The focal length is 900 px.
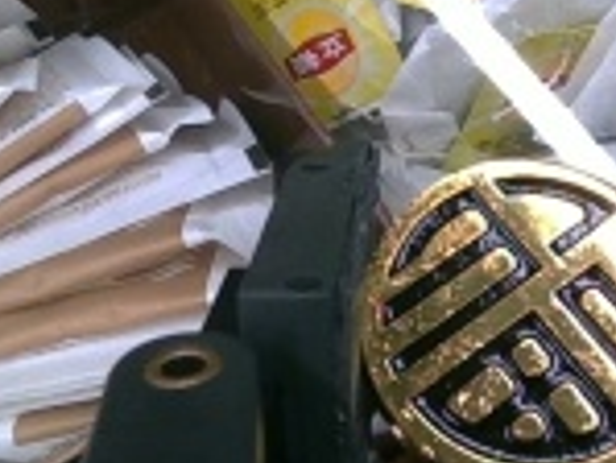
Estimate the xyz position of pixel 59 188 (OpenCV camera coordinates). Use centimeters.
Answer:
(-3.9, -0.7, 15.0)

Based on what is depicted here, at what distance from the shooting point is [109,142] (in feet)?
0.50

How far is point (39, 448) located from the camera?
117 millimetres

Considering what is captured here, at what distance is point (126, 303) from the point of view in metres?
0.13

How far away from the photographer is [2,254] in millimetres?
144

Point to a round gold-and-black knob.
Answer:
(535,328)

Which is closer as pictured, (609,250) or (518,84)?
(609,250)

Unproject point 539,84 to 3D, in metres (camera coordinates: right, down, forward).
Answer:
(0.036, -0.023, 0.135)

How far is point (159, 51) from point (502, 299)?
108 millimetres

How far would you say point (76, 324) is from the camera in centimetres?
13.3

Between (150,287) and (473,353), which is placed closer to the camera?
(473,353)

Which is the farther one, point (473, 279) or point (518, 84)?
point (518, 84)

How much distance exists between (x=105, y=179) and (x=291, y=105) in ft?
0.11

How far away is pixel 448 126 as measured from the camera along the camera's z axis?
0.14 m

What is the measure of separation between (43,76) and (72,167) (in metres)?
0.03

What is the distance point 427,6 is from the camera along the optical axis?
151mm

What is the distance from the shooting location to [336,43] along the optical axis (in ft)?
0.52

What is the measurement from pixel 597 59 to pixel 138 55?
3.40 inches
